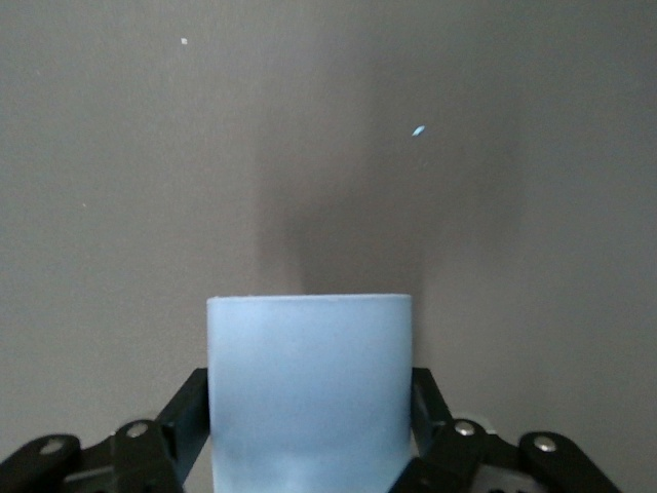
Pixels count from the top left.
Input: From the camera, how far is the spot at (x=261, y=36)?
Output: 23.7cm
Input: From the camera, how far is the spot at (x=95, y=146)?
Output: 23.2cm
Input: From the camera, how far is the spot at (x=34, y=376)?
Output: 23.3cm
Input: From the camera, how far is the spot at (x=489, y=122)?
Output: 24.6cm
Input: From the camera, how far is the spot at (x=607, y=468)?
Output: 25.3cm
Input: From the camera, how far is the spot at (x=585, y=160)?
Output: 25.0cm
